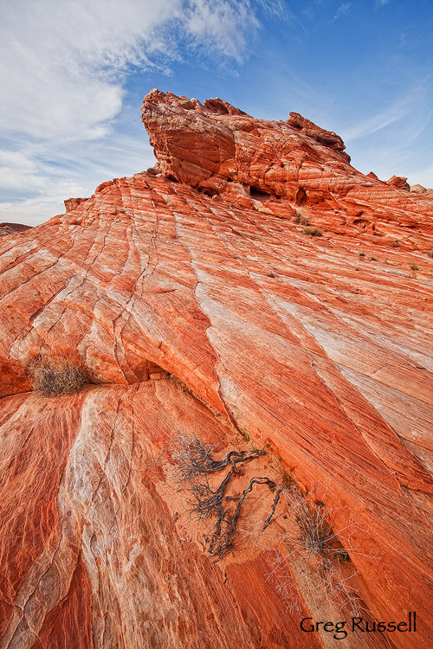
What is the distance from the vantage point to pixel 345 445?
3828 mm

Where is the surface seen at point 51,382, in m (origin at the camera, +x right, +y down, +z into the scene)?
(-3.90, 1.36, 5.95)

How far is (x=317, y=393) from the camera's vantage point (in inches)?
180

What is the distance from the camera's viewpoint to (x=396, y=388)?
475 centimetres

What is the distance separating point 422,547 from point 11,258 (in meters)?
12.8

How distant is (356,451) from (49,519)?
465 cm

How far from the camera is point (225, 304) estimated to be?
7.18m

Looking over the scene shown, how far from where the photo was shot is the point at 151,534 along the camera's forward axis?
3.59m

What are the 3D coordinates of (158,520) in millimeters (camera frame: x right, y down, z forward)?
(-861, 2933, 3758)

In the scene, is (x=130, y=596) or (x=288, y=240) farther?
(x=288, y=240)

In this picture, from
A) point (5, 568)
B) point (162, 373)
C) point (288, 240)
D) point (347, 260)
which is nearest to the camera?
point (5, 568)

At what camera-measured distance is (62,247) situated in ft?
34.1

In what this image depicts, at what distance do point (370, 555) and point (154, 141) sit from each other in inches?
1086

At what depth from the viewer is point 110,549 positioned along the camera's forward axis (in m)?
3.40

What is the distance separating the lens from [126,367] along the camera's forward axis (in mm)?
6137

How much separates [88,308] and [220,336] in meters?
3.88

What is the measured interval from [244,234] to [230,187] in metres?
10.4

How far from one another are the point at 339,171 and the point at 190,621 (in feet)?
82.6

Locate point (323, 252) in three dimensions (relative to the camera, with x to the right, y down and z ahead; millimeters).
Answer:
(5858, -3961, 13766)

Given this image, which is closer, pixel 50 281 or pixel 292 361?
pixel 292 361

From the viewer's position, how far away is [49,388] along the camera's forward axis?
5906 millimetres

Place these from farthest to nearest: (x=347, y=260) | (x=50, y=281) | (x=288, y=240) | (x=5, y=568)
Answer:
1. (x=288, y=240)
2. (x=347, y=260)
3. (x=50, y=281)
4. (x=5, y=568)
